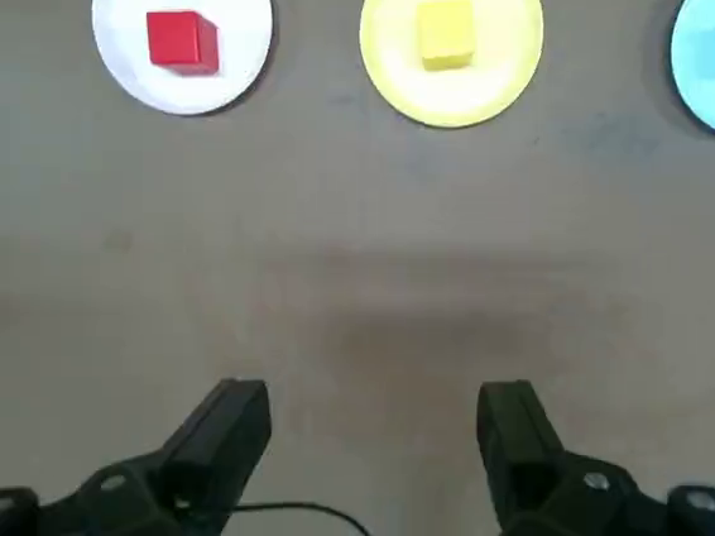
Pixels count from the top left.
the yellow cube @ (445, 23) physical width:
5.2 cm.
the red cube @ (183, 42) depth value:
46.4 cm.
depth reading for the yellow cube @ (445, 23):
45.7 cm.
